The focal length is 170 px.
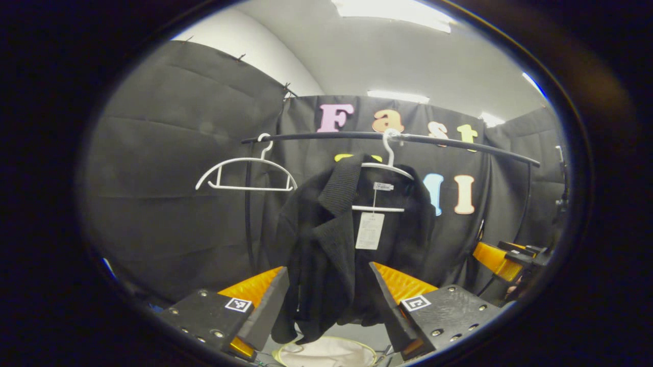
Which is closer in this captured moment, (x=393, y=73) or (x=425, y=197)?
(x=425, y=197)

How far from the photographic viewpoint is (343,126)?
1169 mm

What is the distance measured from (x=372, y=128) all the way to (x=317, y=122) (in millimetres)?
448

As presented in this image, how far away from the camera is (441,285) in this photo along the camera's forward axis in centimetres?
63.3

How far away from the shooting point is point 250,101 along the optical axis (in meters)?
0.987

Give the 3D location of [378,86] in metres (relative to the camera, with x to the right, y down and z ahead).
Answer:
(0.922, -1.957, 2.246)

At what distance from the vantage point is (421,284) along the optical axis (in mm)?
85

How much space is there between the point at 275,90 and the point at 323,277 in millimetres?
1588

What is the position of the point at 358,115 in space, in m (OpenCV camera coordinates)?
(0.258, -0.619, 1.150)

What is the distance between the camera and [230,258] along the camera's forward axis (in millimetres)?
897

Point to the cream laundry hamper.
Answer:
(326, 352)

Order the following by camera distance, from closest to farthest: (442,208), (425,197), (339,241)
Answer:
1. (339,241)
2. (425,197)
3. (442,208)

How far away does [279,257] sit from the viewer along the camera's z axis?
9.78 inches

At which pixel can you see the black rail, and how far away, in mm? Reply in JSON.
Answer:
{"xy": [438, 140], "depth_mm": 284}

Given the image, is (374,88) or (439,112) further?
(374,88)

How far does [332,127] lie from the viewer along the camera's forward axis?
1194 millimetres

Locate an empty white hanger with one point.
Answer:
(245, 174)

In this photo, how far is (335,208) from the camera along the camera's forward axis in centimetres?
22.9

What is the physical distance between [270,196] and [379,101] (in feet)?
4.007

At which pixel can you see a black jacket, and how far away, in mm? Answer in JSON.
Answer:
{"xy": [331, 245], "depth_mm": 213}

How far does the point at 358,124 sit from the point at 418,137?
923 mm
